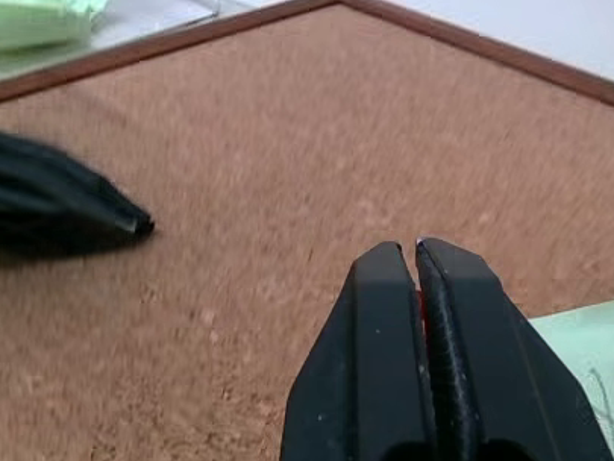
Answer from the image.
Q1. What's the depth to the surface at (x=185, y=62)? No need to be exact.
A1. About 28 centimeters.

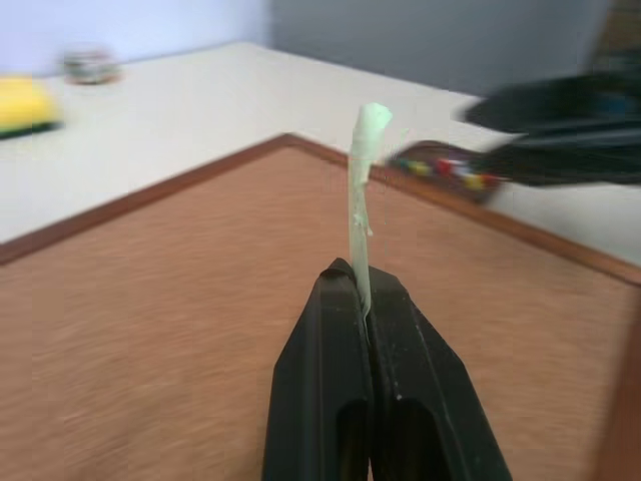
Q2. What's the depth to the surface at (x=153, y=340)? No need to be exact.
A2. About 17 centimeters.

